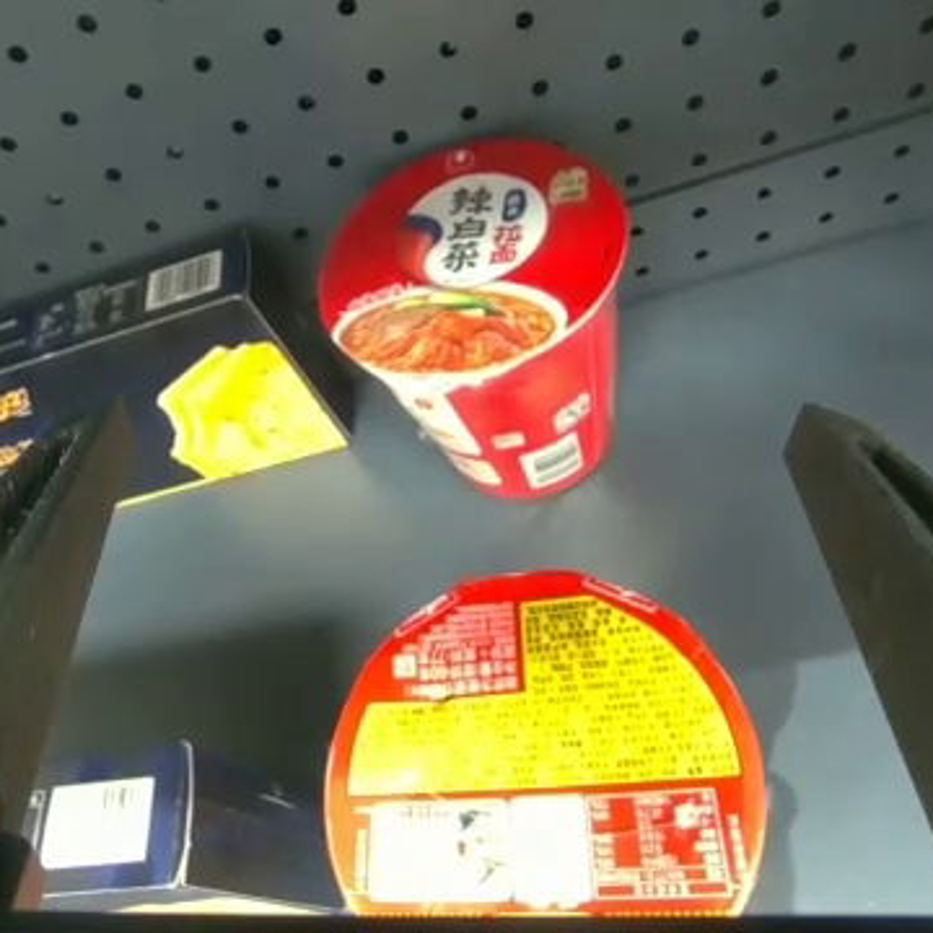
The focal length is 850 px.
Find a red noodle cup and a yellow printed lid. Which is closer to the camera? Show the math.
Red noodle cup: pixel (480, 247), depth ≈ 27.2 cm
Yellow printed lid: pixel (550, 773), depth ≈ 18.4 cm
Depths: 18.4 < 27.2
Answer: yellow printed lid
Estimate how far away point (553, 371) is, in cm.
25.6
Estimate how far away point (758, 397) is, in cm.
32.8
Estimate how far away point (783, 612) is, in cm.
28.6
